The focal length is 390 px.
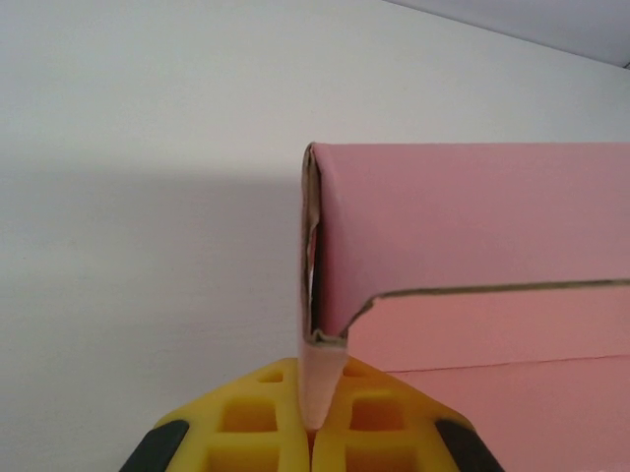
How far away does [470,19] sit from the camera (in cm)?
56.0

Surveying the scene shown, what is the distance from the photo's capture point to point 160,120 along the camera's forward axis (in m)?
0.254

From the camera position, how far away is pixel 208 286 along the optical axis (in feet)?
0.675

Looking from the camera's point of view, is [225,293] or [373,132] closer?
[225,293]

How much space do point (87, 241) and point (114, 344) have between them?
2.25 inches

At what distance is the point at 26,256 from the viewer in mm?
184

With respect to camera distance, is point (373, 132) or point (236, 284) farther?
point (373, 132)

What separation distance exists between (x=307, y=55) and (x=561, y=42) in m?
0.527

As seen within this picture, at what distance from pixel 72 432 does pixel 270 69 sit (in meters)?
0.281

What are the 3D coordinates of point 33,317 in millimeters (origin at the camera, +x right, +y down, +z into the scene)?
(-125, 36, 172)

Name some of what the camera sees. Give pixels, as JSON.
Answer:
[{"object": "paper box", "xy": [472, 217]}]

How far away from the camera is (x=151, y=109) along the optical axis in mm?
256

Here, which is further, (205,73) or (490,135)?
(490,135)

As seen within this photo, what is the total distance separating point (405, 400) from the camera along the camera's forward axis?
0.229ft

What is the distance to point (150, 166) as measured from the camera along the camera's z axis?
232 millimetres

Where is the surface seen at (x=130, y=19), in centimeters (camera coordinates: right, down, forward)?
(-14.1, -16.8, 29.7)

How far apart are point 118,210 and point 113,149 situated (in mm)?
44

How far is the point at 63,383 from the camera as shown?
0.162m
